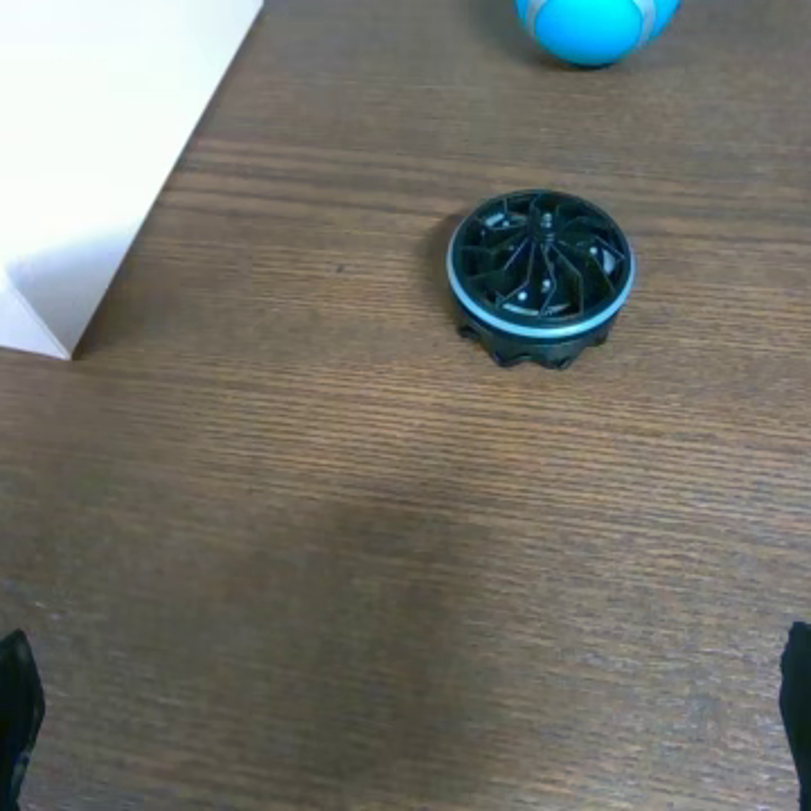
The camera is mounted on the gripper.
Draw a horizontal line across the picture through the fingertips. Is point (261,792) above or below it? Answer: below
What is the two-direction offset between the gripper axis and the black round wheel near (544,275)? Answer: right by 0.042 meters / up by 0.019 meters
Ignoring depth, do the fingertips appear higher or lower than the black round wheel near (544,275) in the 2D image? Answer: lower
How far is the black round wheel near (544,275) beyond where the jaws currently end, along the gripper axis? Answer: 0.129 meters
